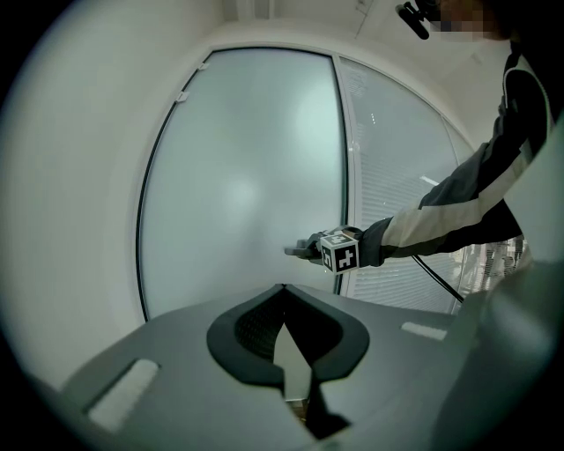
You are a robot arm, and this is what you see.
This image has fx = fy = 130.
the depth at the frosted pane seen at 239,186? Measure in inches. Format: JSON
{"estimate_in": 18.0}
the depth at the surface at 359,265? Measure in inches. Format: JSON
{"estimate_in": 10.4}
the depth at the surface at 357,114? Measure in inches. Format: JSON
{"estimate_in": 19.6}
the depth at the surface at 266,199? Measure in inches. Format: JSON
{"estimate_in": 18.2}
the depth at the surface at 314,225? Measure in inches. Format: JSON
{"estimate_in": 18.5}
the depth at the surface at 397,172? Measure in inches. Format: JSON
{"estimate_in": 19.8}
